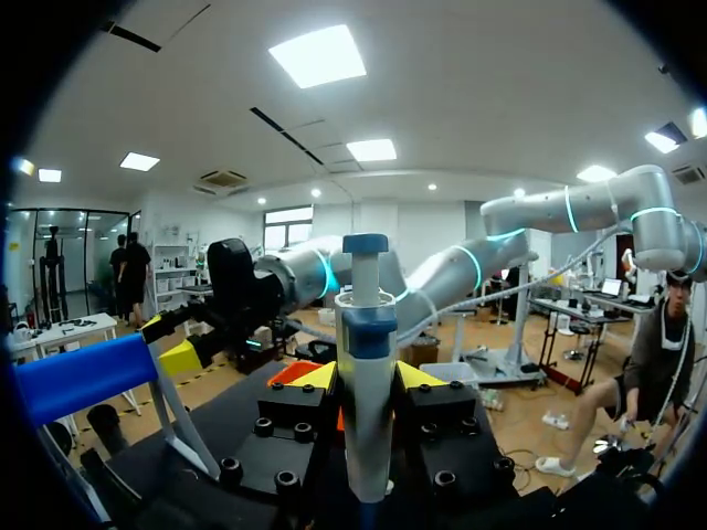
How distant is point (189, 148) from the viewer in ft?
6.721

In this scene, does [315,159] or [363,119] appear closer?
[363,119]

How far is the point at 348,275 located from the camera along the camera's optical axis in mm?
337

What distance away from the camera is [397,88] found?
1578 mm

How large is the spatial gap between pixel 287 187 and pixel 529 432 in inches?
192.17

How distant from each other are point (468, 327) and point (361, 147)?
3.295 m

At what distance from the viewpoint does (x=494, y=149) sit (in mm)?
2487

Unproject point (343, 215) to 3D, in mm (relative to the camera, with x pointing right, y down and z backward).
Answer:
(-534, -1472, -5575)

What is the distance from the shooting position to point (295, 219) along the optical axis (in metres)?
5.793

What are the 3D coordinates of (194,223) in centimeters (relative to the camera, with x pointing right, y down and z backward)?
(-361.0, -112.1, -394.0)

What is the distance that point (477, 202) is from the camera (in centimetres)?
484.4

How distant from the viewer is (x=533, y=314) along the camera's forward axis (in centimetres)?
415.1

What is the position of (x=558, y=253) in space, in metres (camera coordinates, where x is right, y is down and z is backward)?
(4.792, -0.567, -4.339)

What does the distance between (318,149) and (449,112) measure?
5.892 feet

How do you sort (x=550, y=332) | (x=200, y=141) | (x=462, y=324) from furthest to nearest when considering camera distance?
(x=550, y=332)
(x=200, y=141)
(x=462, y=324)

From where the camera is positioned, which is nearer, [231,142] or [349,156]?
[231,142]

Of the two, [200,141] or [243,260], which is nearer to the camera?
[243,260]

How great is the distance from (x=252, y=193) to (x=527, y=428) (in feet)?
17.583

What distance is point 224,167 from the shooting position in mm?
2911

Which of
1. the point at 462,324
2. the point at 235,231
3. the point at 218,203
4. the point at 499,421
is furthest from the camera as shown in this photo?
the point at 235,231

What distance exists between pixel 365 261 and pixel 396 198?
17.635 feet

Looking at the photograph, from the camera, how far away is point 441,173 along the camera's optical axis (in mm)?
3434

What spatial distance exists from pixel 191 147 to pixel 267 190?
2.064 meters
